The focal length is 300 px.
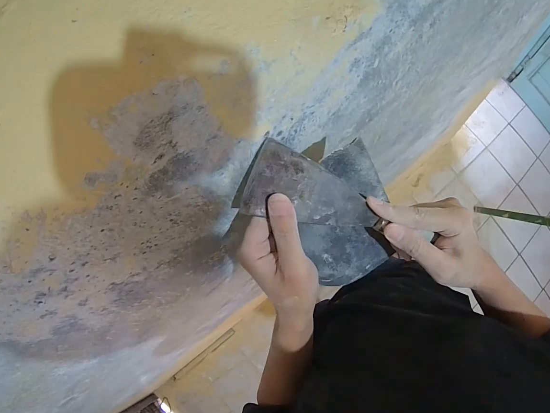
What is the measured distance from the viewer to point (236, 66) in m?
0.14

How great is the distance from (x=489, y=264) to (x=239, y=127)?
0.27 meters

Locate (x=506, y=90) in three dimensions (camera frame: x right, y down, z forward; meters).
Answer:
(1.539, -0.847, 1.442)

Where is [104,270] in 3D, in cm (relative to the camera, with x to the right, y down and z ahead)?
(-13.1, 4.5, 19.2)

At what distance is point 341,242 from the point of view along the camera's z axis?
280mm

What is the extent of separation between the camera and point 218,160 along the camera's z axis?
0.20 metres

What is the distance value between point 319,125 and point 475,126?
1670 mm

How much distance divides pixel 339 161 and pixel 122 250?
187 millimetres

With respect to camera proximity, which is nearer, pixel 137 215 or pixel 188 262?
pixel 137 215

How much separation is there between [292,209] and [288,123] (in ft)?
0.23

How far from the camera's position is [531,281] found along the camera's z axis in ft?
3.89

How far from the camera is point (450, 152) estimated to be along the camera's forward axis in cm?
141.6

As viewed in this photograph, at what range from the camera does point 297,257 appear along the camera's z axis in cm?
24.7

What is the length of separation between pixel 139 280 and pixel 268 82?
0.20 meters

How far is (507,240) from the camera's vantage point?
49.24 inches

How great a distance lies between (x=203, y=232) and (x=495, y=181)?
1.69 m

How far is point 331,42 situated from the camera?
164mm

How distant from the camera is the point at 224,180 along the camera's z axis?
22.6cm

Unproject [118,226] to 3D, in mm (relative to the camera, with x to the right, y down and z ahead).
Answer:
(-102, 11, 171)
